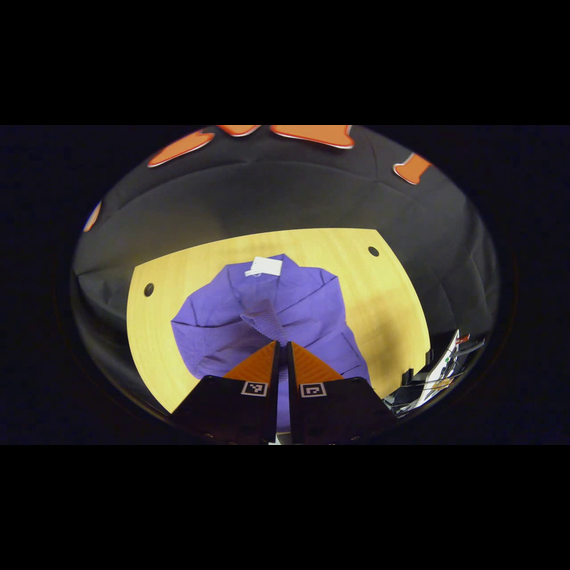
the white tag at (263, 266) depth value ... 0.360 meters
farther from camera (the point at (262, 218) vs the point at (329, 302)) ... the point at (262, 218)
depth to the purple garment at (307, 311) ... 0.299 meters
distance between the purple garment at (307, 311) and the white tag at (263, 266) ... 0.171 meters
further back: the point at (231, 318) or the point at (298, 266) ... the point at (298, 266)
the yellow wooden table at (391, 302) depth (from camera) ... 0.343 meters
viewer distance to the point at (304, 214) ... 0.381 meters
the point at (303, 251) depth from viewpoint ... 0.406 meters
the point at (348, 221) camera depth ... 0.425 meters
